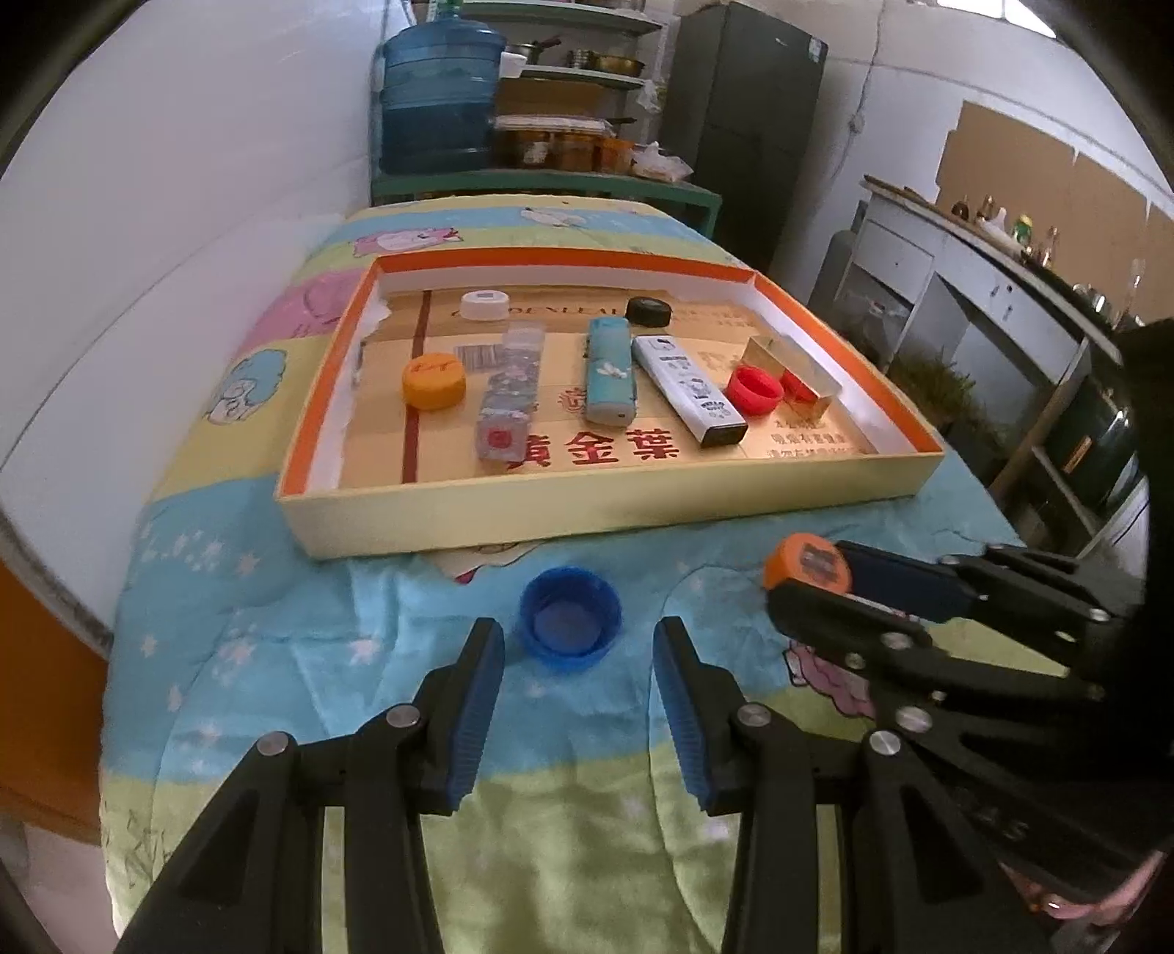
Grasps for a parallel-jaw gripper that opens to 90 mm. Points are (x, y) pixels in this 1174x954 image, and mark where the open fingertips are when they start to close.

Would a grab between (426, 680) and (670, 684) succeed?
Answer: No

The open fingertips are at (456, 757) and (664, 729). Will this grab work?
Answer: No

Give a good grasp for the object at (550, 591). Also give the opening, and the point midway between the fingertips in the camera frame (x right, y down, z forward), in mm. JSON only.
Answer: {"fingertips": [[487, 603], [652, 643]], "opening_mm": 52, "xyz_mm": [-4, 34, 133]}

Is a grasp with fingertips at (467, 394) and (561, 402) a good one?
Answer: Yes

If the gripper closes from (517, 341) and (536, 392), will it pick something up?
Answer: No

